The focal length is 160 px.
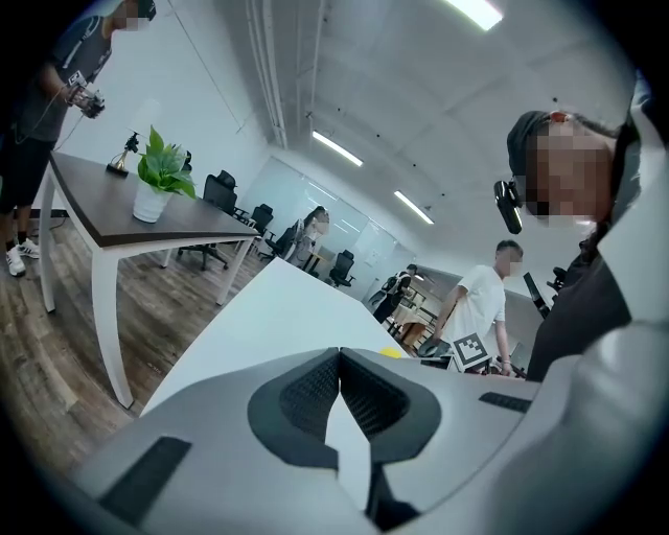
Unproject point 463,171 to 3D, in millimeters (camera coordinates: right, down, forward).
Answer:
(2676, -2085, 2517)

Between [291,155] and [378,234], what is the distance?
3578 mm

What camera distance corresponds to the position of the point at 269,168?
3928 mm

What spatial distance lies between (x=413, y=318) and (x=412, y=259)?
2454 mm

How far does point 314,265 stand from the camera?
3665 millimetres

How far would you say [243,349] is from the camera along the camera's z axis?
19.0cm

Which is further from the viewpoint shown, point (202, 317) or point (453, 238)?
point (453, 238)

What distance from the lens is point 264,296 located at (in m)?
0.38

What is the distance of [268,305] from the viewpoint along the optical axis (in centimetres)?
34.6

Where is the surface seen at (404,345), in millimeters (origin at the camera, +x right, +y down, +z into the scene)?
(1658, 1906, 3575)

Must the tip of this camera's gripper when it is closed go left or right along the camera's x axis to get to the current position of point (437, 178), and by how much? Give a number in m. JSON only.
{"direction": "right", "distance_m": 2.448}

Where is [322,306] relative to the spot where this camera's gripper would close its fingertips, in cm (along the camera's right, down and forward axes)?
(-6.5, 8.4, 46.3)

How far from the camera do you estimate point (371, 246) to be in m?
4.75

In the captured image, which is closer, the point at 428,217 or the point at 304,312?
the point at 304,312

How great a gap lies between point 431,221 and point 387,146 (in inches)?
84.73

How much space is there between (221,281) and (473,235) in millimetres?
5463

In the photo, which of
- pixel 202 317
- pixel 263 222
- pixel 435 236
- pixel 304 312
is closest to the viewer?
pixel 304 312

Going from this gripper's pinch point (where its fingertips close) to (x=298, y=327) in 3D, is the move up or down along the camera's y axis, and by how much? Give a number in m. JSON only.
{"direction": "down", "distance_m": 0.080}

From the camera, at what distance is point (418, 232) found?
490.4cm

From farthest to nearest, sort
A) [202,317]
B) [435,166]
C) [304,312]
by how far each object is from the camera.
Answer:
[435,166] > [202,317] > [304,312]

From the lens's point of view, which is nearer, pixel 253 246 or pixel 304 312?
pixel 304 312

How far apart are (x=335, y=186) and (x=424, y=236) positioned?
339.2 centimetres

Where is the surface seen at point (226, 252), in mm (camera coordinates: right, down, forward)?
(-2044, -316, 2543)

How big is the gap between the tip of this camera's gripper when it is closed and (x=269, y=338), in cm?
20.2

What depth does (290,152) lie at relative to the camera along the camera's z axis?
154.67 inches

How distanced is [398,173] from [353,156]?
158.9 centimetres

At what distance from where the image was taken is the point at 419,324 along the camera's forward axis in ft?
11.43
